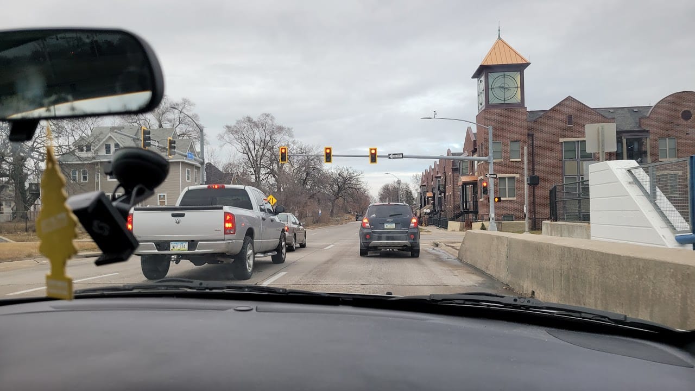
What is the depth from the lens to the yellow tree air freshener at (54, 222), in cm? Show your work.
Edge pixels: (49, 127), (48, 297)
True size parallel to the image plane ~ 24.6 cm
Apparent size = sqrt((49 - 48)**2 + (297 - 127)**2) = 170 px
Focal length ~ 510 px
Distance = focal length * true size / apparent size = 510 * 24.6 / 170 = 73.8 cm
